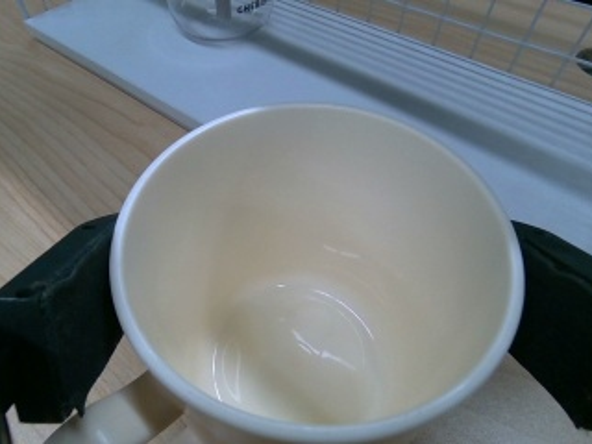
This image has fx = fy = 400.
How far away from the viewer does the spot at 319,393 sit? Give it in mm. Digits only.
121

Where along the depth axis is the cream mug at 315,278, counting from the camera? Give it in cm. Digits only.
14.2

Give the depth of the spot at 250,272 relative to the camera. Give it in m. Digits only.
0.137

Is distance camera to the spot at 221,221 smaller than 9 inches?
Yes.

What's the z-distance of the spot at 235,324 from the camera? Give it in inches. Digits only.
5.3

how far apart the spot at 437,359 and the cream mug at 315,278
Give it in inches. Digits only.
2.2

